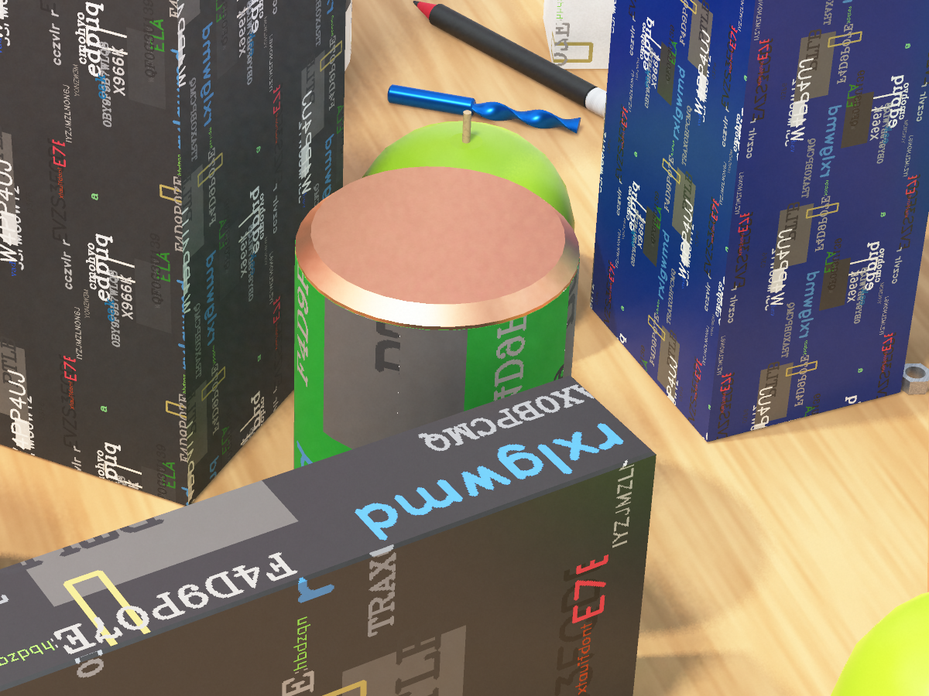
The pen at pixel [515, 56] lies at roughly 102 cm from the camera.
The estimated depth of the nut at pixel [915, 379] from the camera is 87 cm.
The distance of the pen at pixel [515, 56] from the nut at pixel [915, 379] is about 23 cm.
Relative to the camera, the spot at pixel [855, 206] sits at a depth of 82 cm.
The estimated depth of the spot at pixel [427, 568] from the camera is 66 cm.
From the viewpoint of this photo, the spot at pixel [714, 394] is 84 cm away.
Between the spot at pixel [300, 246] and the spot at pixel [714, 394], the distance is 16 cm.
Checking the spot at pixel [682, 435] against the spot at pixel [300, 246], the farther from the camera turns out to be the spot at pixel [682, 435].
